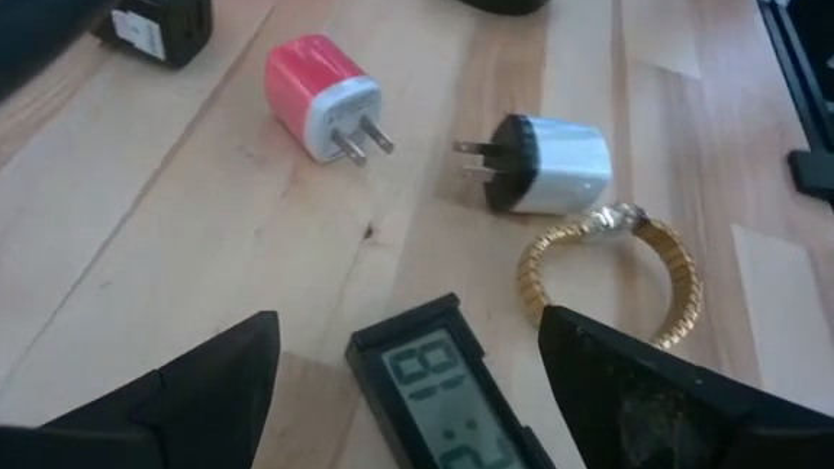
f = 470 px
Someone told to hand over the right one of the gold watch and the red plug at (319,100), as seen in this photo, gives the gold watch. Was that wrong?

no

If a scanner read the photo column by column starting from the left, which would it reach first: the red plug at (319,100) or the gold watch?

the red plug

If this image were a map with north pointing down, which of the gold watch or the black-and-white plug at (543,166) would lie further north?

the gold watch

